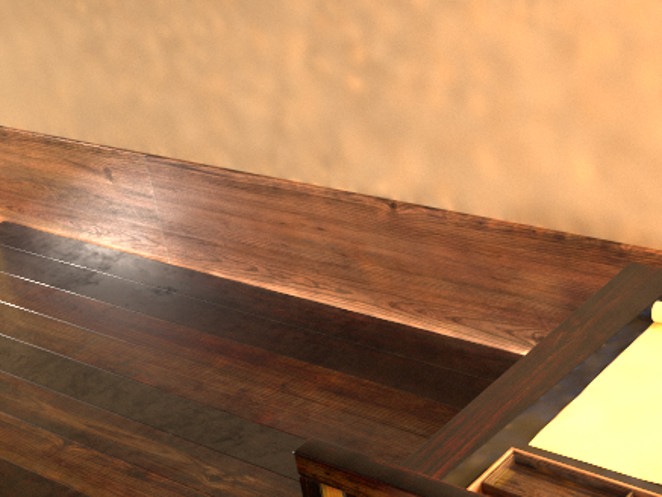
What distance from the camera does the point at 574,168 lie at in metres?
2.63

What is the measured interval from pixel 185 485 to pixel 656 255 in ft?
3.38

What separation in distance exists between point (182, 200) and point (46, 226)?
0.66 metres

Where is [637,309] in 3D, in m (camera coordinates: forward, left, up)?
(2.35, -0.54, -0.11)

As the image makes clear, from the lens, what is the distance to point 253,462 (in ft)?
8.91

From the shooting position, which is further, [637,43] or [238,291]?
[238,291]

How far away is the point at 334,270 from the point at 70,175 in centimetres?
95

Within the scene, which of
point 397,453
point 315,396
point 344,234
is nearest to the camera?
point 397,453

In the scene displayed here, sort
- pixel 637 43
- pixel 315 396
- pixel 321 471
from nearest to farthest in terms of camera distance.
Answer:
pixel 321 471
pixel 637 43
pixel 315 396

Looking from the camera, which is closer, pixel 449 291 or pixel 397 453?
pixel 397 453

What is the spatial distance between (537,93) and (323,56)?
21.7 inches

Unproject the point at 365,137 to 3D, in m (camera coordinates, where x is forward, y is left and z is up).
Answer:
(2.97, -0.08, 0.25)

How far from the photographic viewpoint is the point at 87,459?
111 inches

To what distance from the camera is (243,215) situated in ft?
11.0

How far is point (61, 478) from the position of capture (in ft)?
9.12

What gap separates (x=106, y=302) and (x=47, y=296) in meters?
0.19

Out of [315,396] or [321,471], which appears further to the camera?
[315,396]

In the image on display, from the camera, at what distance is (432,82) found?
109 inches

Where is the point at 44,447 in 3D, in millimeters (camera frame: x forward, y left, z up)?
(2896, 609, -424)

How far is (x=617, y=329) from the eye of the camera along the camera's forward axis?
2297mm

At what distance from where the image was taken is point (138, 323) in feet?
11.0

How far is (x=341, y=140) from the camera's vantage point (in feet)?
9.92

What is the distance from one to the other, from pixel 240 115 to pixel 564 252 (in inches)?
35.7
